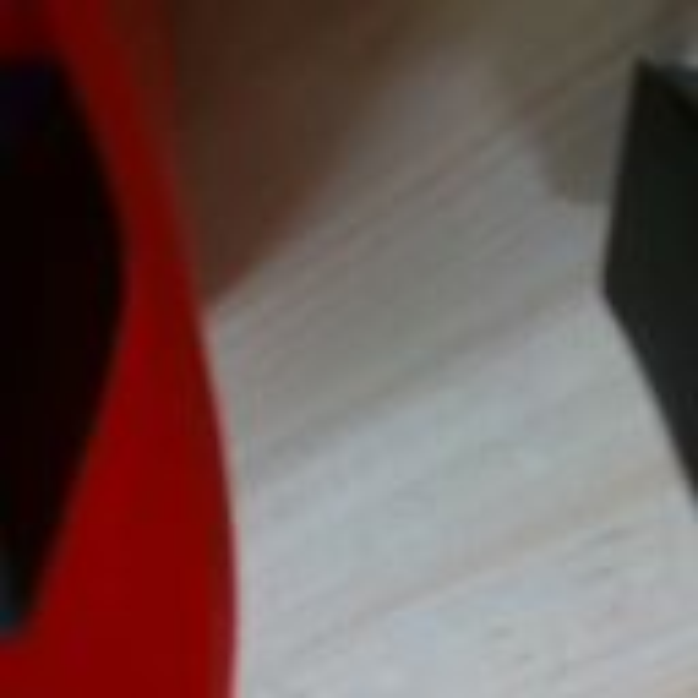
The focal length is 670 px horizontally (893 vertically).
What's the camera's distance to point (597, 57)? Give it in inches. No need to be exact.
3 in
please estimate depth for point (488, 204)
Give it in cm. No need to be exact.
8 cm
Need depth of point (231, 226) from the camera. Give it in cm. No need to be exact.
8 cm
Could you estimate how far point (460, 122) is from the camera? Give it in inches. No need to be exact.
3 in
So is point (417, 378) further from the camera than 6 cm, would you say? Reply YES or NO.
YES
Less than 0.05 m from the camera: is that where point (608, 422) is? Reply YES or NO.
NO
